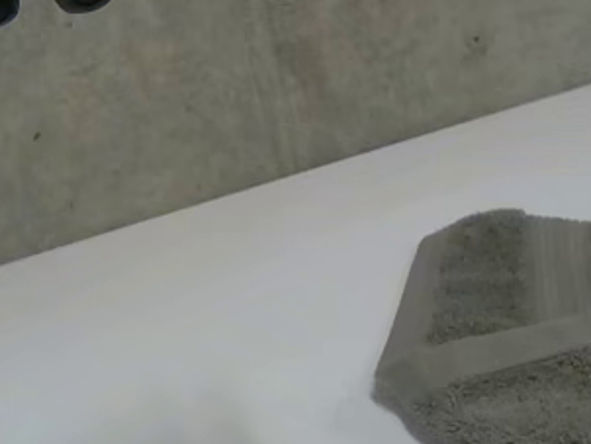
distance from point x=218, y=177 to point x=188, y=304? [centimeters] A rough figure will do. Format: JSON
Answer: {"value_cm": 24}
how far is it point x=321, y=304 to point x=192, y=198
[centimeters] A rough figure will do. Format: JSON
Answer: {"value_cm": 29}
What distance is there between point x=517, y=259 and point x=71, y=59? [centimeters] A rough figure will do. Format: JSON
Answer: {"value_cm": 41}
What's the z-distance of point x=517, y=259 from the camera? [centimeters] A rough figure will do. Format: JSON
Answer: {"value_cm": 42}
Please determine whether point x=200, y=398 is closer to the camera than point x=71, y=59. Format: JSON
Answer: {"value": true}
